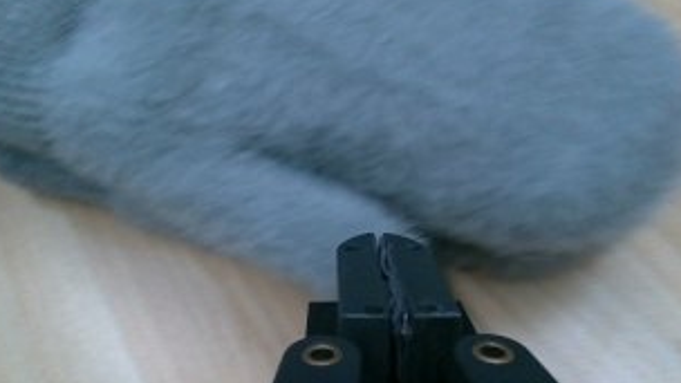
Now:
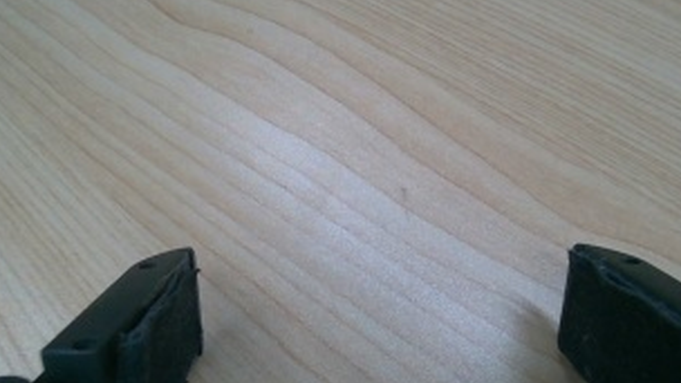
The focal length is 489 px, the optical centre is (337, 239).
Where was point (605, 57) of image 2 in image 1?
out of view
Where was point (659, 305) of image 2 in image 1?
on the gripper
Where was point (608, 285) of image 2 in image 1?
on the gripper
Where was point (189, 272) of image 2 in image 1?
on the gripper
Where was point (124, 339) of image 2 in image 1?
on the gripper
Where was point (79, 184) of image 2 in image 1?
hidden
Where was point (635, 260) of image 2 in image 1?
on the gripper
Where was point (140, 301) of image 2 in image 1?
on the gripper
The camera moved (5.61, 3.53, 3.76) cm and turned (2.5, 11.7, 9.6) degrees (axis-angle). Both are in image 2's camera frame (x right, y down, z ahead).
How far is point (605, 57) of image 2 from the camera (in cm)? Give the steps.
In image 1: out of view, so can't triangulate
Depth ≈ 14.6 cm
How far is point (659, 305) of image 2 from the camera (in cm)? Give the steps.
In image 1: it moves with the camera, so can't triangulate
Depth ≈ 6.8 cm
